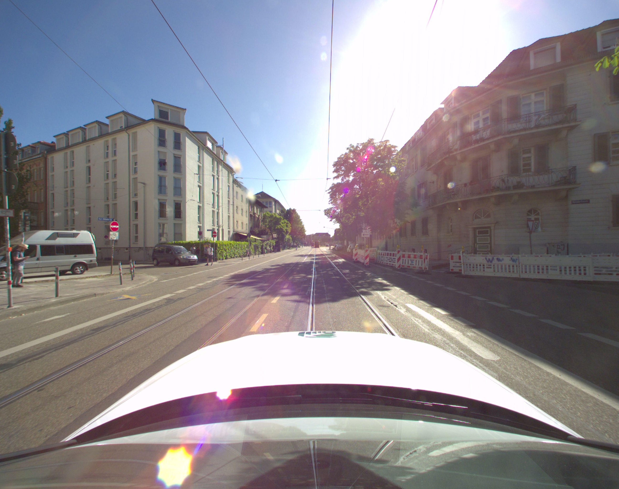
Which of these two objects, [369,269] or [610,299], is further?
[369,269]

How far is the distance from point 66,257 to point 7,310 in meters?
11.6

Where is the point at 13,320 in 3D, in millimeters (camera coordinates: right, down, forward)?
(-6544, 1672, 5051)

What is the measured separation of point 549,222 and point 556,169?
3015 millimetres

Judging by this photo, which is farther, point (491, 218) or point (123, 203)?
point (123, 203)

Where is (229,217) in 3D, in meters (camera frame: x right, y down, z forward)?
(-15.31, -4.59, 41.99)

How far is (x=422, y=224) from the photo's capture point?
22.4 meters

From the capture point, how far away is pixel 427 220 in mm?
21290

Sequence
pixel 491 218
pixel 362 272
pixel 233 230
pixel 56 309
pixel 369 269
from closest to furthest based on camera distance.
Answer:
pixel 56 309
pixel 362 272
pixel 369 269
pixel 491 218
pixel 233 230

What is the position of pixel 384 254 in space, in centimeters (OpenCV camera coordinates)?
(547, 90, 1801)

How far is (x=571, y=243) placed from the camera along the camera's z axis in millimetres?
12920

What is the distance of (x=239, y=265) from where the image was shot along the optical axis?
18149mm

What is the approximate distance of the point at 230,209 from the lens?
42.3m

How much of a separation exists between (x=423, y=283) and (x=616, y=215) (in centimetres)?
1248

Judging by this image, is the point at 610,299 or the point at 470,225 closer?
the point at 610,299

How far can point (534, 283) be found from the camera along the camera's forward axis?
8.79 meters

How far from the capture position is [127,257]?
27847mm

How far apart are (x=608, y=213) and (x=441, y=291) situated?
509 inches

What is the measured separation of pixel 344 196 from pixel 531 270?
647 inches

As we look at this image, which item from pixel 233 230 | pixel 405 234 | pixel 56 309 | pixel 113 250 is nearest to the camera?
pixel 56 309

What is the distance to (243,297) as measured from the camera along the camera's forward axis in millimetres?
6873

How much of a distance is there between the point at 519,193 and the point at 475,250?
172 inches

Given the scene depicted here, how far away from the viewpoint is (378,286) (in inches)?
326
